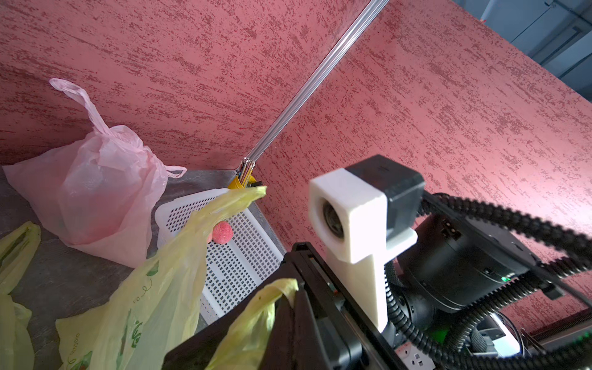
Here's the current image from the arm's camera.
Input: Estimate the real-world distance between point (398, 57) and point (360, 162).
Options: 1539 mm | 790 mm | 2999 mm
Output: 790 mm
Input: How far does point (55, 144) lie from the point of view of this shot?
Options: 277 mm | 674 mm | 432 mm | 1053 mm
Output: 432 mm
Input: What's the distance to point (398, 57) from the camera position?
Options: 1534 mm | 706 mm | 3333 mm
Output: 706 mm
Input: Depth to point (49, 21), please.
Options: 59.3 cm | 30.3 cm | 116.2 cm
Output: 30.3 cm
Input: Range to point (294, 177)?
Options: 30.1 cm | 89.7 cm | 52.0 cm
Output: 89.7 cm
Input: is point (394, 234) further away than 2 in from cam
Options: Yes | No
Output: Yes
